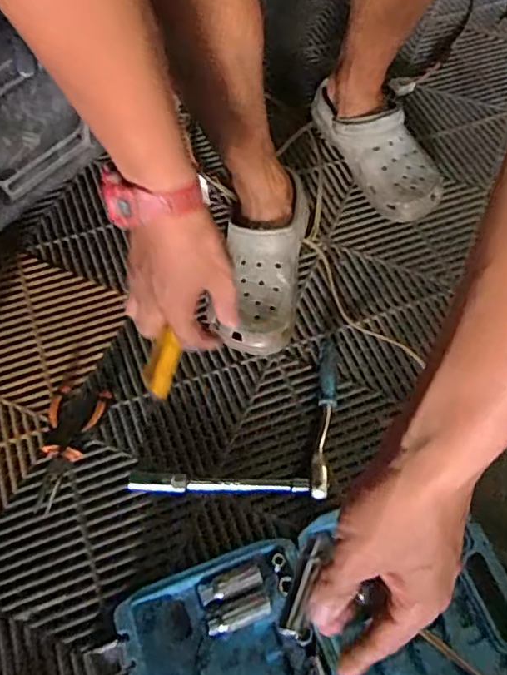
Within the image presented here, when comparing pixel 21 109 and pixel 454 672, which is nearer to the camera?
pixel 454 672

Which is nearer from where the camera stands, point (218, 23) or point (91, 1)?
point (91, 1)

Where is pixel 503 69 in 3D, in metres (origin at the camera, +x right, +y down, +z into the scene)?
(0.453, -0.486, 1.009)

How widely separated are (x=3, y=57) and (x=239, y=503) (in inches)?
20.87

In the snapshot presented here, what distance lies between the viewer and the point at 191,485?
0.632 meters

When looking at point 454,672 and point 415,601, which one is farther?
point 454,672

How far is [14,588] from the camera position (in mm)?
584

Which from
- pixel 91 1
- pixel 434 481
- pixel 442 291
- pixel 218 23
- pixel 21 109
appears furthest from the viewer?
pixel 442 291

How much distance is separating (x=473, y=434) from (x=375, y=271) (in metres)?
0.555

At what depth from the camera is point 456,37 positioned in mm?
1042

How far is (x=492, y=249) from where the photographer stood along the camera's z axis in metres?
0.229

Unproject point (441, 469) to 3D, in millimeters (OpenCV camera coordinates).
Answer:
(90, 63, 266)

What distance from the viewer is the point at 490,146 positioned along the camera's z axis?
91.7cm

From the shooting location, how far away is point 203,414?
690mm

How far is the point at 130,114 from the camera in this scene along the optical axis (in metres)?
0.352

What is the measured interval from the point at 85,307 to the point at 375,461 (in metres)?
0.434

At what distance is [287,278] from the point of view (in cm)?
72.1

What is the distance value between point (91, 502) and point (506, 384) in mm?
513

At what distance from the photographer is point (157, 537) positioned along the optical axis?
2.031ft

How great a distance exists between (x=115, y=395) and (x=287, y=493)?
24.4cm

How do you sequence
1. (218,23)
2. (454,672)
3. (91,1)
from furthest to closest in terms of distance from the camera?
(454,672)
(218,23)
(91,1)

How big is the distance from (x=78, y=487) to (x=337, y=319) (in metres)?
0.389

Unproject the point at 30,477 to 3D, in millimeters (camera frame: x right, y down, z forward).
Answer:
(-257, 161, 643)
